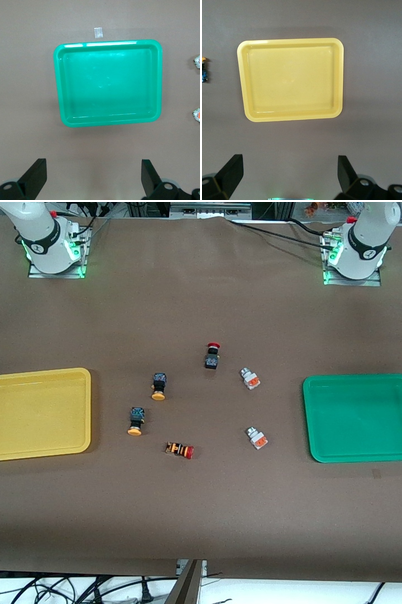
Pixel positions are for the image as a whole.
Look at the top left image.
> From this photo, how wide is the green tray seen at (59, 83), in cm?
32.8 cm
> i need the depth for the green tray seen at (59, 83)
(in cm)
49.5 cm
